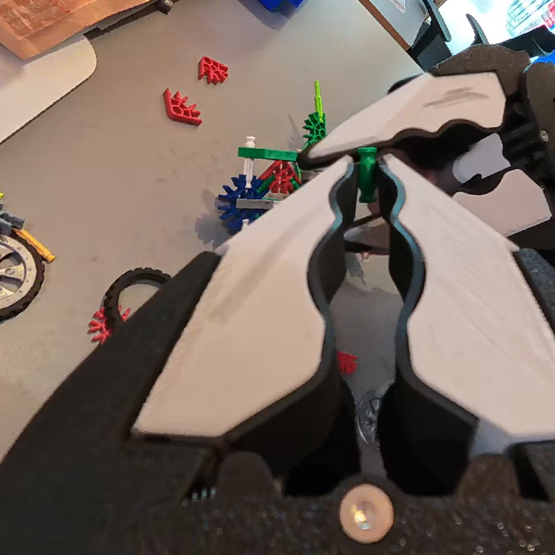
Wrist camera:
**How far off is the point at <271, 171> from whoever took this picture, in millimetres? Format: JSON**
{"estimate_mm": 321}

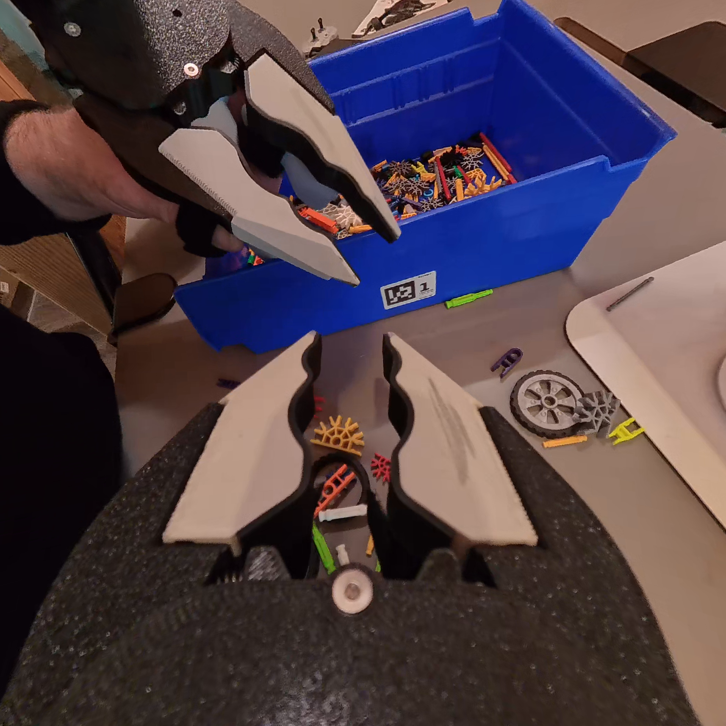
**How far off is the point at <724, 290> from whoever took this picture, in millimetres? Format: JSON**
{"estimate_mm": 242}

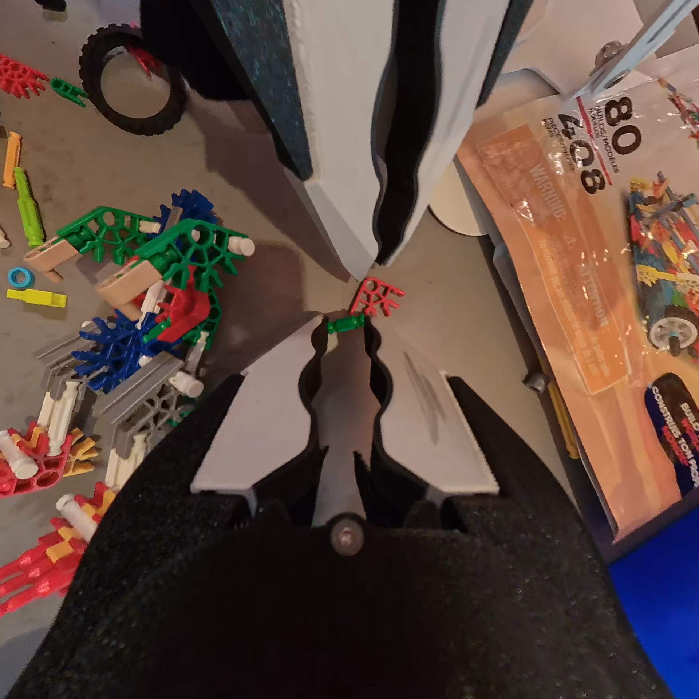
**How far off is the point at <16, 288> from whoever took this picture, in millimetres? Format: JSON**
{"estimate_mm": 142}

